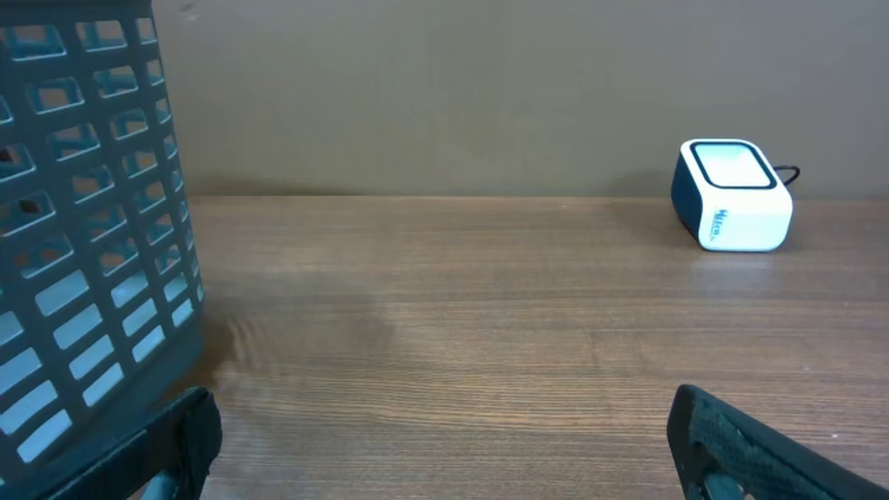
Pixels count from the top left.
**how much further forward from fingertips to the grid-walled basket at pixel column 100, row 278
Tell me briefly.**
14.5 centimeters along the approach axis.

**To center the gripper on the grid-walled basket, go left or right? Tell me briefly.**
The grid-walled basket? left.

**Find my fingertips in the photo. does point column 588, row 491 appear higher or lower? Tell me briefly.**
Point column 588, row 491 is lower in the photo.

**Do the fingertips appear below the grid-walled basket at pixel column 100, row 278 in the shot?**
Yes.

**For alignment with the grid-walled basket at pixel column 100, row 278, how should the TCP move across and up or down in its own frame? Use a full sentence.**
The gripper should go 19.1 centimeters to the left and 5.1 centimeters down.

